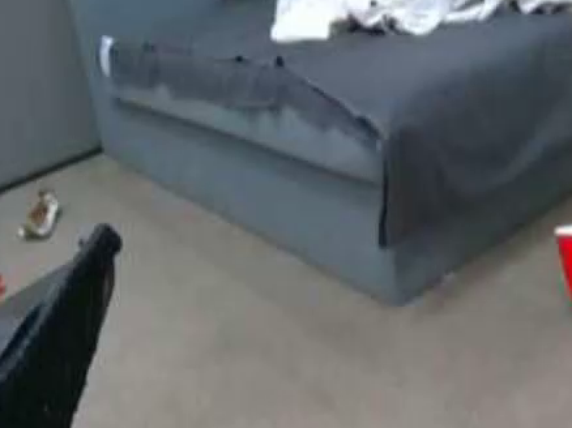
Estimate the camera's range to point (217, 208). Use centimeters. It's 148.0 centimeters away.
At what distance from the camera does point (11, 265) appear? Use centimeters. Depth: 151.8 centimeters.
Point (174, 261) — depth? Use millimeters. Somewhere near 1351 millimeters.
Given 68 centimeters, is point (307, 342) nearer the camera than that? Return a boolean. False
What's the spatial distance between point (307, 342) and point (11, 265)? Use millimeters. approx 841 millimeters
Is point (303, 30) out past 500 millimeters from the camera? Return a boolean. True
